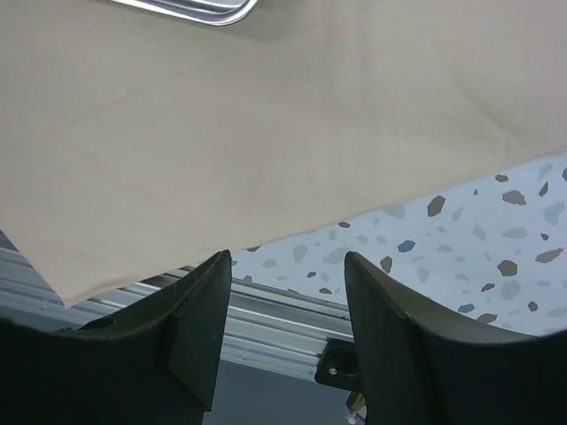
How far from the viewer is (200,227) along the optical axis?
1.048ft

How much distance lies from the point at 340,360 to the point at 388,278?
0.309 meters

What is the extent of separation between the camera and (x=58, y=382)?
1.75 inches

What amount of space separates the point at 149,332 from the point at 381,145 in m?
0.235

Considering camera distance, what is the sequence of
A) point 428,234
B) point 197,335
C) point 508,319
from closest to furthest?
1. point 197,335
2. point 428,234
3. point 508,319

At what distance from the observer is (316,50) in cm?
23.6

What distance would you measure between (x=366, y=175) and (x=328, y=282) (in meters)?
0.118

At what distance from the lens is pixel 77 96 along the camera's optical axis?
10.60 inches

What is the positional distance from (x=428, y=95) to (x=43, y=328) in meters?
0.488

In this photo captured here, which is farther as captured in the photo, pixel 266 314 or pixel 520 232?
pixel 266 314

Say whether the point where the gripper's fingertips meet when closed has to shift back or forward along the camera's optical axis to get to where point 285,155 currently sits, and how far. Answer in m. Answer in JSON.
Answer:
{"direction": "forward", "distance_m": 0.128}

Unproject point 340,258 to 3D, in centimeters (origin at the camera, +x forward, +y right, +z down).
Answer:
(32.6, 4.7, 3.7)

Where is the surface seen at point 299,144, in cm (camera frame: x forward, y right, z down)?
(27.2, 0.6, -5.7)

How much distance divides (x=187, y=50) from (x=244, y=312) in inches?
10.12

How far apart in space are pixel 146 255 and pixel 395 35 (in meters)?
0.287

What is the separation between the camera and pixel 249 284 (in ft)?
1.164

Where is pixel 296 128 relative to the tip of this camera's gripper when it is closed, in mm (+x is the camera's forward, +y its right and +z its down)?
(116, 6, -86)

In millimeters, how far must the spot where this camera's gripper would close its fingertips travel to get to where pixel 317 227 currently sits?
161

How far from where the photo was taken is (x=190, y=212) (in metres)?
0.313

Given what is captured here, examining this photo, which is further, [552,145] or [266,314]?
[266,314]

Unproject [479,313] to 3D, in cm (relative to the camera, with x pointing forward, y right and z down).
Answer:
(34.5, 18.9, 9.6)

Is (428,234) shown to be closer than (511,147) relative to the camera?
No

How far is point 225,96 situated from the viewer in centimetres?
25.8

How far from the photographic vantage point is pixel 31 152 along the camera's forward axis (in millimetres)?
297

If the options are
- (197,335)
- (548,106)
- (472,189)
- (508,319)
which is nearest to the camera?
(197,335)

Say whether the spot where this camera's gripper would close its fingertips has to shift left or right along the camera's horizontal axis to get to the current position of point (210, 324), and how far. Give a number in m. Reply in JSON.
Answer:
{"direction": "left", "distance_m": 0.024}

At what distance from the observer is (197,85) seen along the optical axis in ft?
0.840
